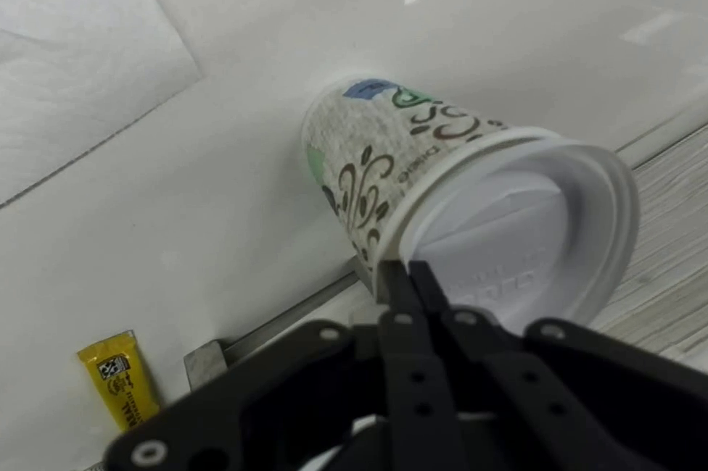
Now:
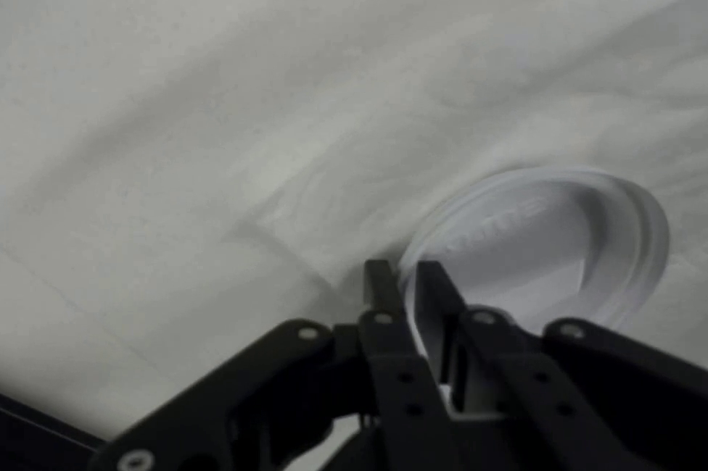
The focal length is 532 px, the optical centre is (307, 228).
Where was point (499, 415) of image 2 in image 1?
on the gripper
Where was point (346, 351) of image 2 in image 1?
on the gripper
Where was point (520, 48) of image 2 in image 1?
out of view
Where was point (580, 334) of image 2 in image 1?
on the gripper
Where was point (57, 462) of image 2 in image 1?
out of view
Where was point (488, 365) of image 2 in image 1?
on the gripper
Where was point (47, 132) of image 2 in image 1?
out of view
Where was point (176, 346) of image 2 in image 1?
out of view
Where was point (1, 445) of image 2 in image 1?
out of view
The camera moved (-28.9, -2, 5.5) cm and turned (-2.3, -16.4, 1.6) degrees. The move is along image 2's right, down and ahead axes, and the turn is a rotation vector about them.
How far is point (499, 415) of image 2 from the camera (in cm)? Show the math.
Match in image 1: it moves with the camera, so can't triangulate
Depth by eye ~ 9.9 cm
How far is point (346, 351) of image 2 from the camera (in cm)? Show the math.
Match in image 1: it moves with the camera, so can't triangulate
Depth by eye ~ 12.3 cm
